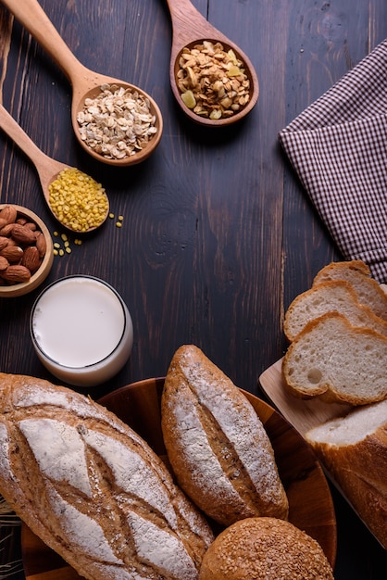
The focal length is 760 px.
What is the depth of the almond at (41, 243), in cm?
66.6
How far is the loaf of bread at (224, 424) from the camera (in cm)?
58.3
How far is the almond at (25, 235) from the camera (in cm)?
65.8
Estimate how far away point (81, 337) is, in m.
0.622
